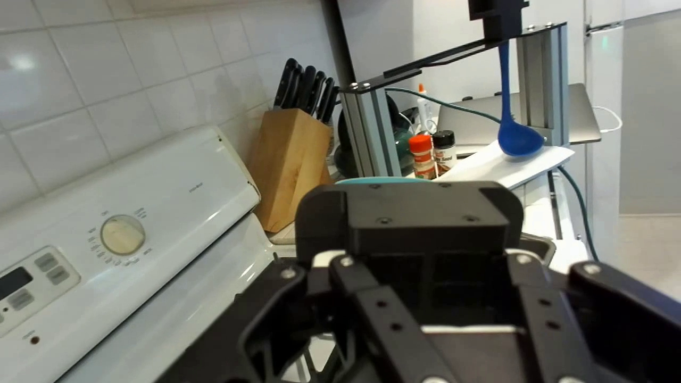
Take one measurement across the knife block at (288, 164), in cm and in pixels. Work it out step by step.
Physical size ≈ 24.4 cm
Edge pixels: (288, 224), (289, 109)
Apparent size = sqrt((289 - 288)^2 + (224 - 109)^2) = 115 px
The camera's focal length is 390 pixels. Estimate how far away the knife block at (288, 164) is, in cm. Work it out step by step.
Depth = focal length * physical size / apparent size = 390 * 24.4 / 115 = 82.7 cm
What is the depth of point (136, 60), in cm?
63.5
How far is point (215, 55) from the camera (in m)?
0.797
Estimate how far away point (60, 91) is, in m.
0.530
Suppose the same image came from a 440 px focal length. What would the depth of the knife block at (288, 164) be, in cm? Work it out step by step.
Depth = focal length * physical size / apparent size = 440 * 24.4 / 115 = 93.4 cm
